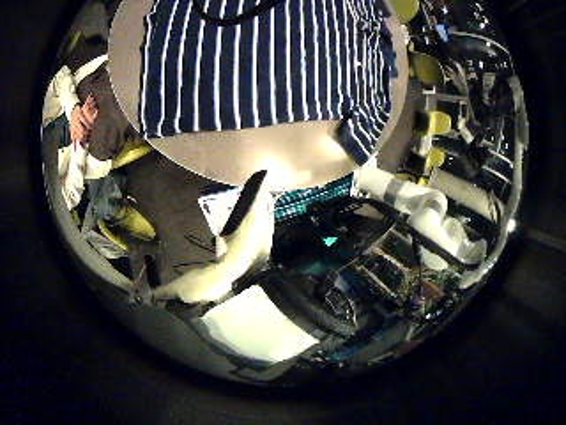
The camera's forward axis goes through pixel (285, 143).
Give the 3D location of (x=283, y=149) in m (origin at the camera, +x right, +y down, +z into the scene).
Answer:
(-0.002, 0.011, 0.238)

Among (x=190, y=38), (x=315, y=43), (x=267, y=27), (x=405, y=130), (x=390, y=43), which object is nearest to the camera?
(x=190, y=38)

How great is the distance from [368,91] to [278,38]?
24.0 centimetres

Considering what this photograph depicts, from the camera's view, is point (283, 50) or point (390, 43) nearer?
point (283, 50)

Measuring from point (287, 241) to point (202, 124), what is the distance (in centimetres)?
40.0

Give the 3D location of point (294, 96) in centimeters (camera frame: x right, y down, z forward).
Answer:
(1.6, -7.9, 21.8)

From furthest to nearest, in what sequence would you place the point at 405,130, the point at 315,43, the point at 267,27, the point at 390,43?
1. the point at 405,130
2. the point at 390,43
3. the point at 315,43
4. the point at 267,27

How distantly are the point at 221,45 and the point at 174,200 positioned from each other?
4.025 ft

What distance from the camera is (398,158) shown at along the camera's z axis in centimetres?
198.5

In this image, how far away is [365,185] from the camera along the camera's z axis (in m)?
0.404

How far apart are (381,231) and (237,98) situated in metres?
0.497

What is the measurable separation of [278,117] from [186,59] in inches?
6.50

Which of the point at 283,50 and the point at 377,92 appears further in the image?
the point at 377,92

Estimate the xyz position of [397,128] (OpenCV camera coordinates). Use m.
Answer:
(1.774, -0.236, 1.715)

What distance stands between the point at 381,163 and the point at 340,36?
2.085 meters

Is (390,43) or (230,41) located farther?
(390,43)

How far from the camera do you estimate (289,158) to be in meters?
0.246

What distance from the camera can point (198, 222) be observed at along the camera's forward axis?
37.72 inches

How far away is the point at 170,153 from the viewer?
165 millimetres

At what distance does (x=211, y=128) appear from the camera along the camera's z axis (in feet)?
0.560

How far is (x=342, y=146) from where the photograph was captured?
29.3 cm

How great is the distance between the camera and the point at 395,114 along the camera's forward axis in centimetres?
37.1

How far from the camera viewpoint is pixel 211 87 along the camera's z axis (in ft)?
0.536
